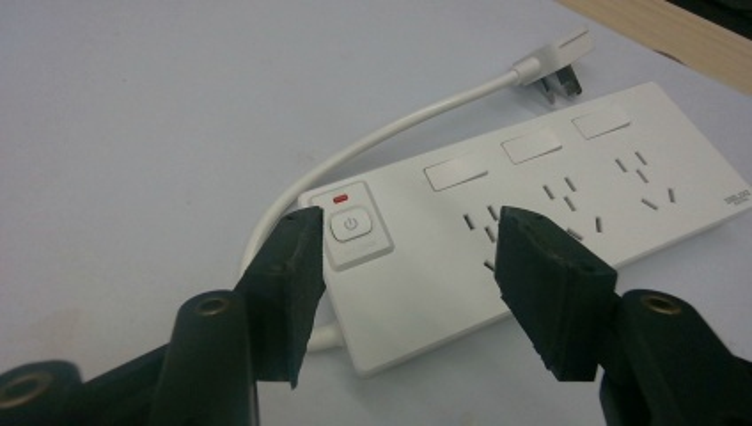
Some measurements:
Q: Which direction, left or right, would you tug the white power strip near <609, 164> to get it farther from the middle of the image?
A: right
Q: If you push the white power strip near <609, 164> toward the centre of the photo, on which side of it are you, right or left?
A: right
